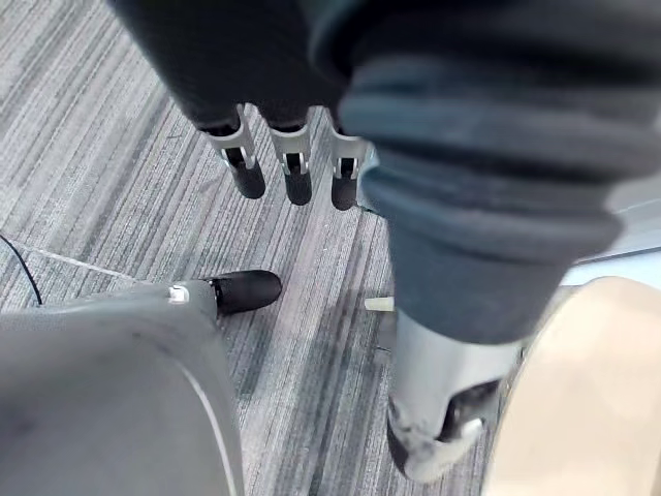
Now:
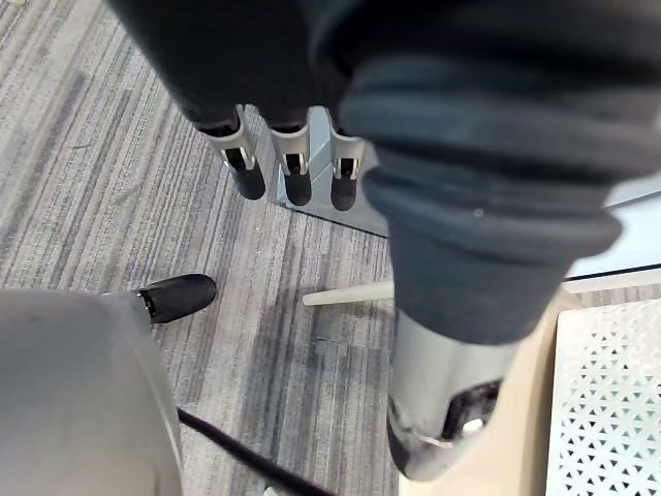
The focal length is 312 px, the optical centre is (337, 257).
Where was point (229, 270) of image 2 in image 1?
[295, 265]
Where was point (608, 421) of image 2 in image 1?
out of view
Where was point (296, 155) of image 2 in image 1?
on the gripper
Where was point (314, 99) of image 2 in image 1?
on the gripper
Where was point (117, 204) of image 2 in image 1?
[200, 192]
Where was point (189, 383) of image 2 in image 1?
[246, 374]
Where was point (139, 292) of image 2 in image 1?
[211, 280]
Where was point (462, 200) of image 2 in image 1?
on the gripper
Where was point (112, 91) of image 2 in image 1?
hidden
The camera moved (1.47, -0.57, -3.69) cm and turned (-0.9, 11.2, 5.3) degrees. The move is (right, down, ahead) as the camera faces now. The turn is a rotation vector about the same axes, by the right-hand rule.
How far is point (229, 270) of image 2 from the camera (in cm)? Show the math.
In image 1: (295, 265)
Lens distortion: small
Corrected for the turn = (295, 265) rotated by (0.9, -11.2, -5.3) degrees = (231, 267)
Shift in y = 267 - 270 = -3 px, too small to triangulate
Depth by eye ~ 61.5 cm
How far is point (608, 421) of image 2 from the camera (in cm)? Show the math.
In image 1: out of view, so can't triangulate
Depth by eye ~ 27.1 cm
